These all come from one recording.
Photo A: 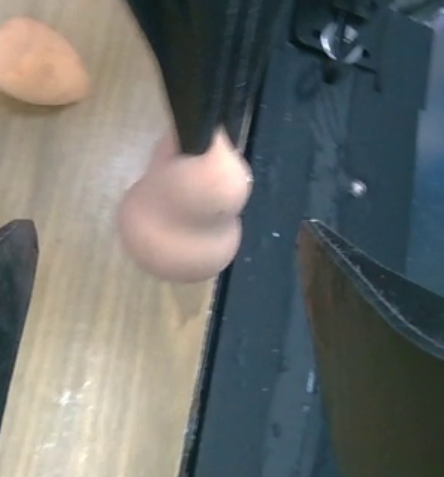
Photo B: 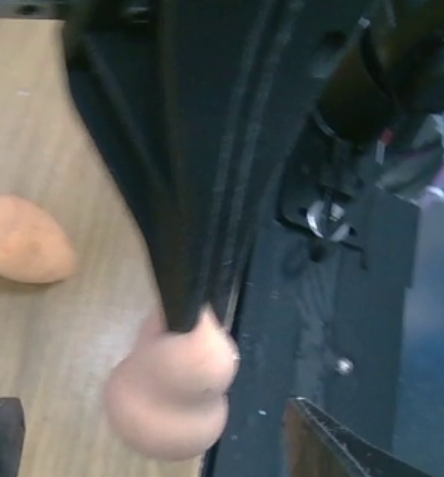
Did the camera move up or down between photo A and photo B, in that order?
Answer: Up
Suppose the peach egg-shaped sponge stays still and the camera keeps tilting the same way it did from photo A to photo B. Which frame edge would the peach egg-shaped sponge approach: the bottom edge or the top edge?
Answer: The bottom edge
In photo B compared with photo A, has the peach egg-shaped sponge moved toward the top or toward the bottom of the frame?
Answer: Toward the bottom
